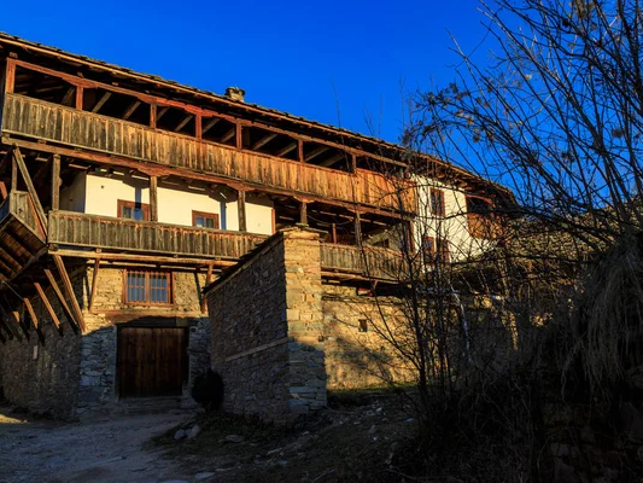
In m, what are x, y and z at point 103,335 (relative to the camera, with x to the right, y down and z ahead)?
(-5.74, 2.46, 14.24)

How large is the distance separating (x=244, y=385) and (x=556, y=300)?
721cm

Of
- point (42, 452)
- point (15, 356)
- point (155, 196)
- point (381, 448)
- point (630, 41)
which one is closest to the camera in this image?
point (630, 41)

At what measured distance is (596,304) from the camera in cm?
280

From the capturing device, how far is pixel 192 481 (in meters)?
6.51

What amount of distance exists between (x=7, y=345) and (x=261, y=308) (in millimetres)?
15328

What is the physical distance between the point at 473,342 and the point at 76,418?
12.4 metres

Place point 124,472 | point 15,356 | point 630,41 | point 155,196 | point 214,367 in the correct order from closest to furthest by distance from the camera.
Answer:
point 630,41, point 124,472, point 214,367, point 155,196, point 15,356

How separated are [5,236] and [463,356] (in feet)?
43.0

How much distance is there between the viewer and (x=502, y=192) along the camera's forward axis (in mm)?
3618

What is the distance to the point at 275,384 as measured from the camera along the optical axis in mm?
8318

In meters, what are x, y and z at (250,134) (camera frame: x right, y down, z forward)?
(-2.42, -3.63, 18.48)

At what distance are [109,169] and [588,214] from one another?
13896 mm

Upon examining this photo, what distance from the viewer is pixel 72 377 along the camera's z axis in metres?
14.2

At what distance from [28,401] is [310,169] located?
11.5 m

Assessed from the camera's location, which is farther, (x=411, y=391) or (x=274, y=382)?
(x=274, y=382)

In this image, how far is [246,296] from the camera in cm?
992

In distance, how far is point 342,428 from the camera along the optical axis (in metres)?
6.76

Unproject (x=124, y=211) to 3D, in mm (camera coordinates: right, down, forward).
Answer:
(-5512, -829, 15183)

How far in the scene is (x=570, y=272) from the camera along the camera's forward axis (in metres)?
3.49

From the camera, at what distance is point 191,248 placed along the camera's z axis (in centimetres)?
1472

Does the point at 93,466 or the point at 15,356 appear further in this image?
the point at 15,356

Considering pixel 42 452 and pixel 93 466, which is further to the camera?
pixel 42 452
